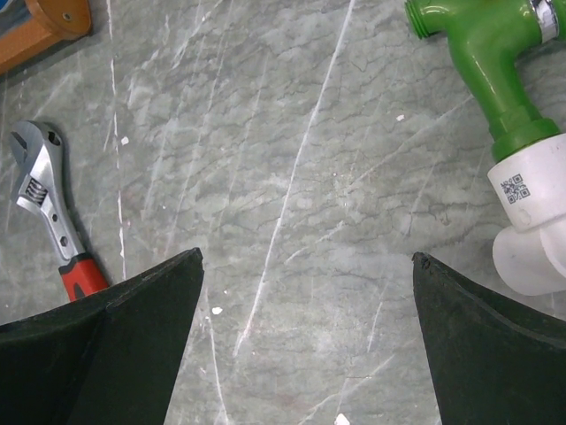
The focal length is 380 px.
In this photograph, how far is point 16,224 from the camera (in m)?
0.36

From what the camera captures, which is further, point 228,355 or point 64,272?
point 64,272

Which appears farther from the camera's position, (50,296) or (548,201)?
(50,296)

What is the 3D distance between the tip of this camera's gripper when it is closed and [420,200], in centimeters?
8.7

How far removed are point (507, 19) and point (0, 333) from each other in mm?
198

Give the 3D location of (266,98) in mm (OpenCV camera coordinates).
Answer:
(-10, -71, 240)

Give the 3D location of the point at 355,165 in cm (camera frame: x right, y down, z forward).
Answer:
(4.2, -2.7, 21.6)

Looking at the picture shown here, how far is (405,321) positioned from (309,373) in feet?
0.23

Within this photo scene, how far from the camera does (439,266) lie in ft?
0.39

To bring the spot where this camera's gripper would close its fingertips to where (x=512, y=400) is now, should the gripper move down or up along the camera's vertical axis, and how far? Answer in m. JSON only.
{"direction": "down", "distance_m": 0.017}

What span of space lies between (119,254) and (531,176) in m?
0.28

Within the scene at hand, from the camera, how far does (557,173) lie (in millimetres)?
134

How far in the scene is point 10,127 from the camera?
35.7 centimetres

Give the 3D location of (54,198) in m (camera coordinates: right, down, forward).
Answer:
(-0.179, -0.011, 0.319)

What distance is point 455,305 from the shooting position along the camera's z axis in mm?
97

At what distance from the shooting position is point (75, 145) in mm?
320

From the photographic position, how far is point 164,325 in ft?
0.39

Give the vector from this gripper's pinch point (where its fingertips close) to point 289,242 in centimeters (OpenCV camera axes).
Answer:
(-0.4, 0.0, 9.0)

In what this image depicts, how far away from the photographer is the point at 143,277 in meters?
0.12

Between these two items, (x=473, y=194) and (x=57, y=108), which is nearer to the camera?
(x=473, y=194)

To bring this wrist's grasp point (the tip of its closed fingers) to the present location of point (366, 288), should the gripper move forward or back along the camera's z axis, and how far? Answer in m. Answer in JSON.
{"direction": "forward", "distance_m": 0.069}

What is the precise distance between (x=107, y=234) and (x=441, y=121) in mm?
256

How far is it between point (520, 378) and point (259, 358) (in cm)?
20.9

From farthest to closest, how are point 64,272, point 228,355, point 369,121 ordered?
point 64,272, point 228,355, point 369,121

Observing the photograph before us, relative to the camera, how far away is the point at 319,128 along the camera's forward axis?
0.738ft

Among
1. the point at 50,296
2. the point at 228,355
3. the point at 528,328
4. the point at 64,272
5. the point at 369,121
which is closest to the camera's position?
the point at 528,328

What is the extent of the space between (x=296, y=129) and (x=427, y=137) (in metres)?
0.08
